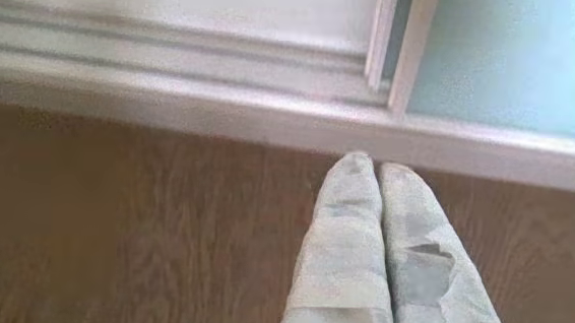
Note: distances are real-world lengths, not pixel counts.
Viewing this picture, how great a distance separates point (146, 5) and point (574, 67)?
42.9 centimetres

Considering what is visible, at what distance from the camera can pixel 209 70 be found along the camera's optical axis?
708 millimetres

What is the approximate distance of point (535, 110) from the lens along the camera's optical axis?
2.079ft

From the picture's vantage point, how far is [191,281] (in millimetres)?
658

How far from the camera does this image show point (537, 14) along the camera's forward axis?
53.2cm

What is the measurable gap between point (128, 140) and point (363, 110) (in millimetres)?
261

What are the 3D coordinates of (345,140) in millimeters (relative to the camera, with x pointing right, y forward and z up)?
(64, 715, 22)

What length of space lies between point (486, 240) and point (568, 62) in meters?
0.215

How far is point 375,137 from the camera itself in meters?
0.706

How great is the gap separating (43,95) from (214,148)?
196 mm

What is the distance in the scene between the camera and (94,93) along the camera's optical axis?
2.362ft

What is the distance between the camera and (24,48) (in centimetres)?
71.3

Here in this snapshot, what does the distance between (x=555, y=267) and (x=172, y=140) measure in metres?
0.441

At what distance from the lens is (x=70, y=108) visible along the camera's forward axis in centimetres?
74.2

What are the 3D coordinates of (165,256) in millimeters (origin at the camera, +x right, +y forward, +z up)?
(-125, 670, -98)

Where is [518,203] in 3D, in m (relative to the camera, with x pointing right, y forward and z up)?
(0.259, 0.719, -0.047)

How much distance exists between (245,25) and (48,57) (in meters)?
0.211

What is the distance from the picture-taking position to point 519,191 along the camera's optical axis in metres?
0.727
